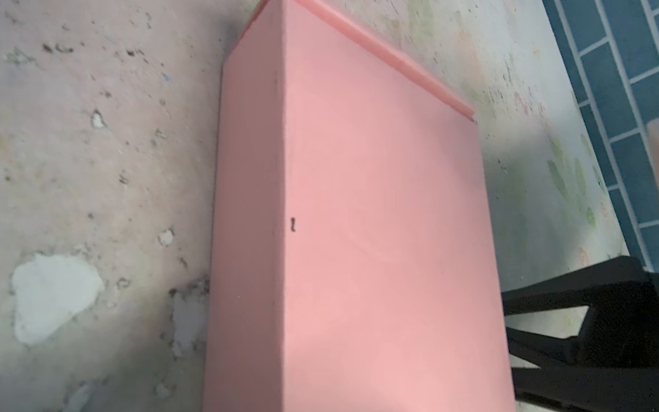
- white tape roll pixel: no white tape roll in view
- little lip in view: yes
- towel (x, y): not visible
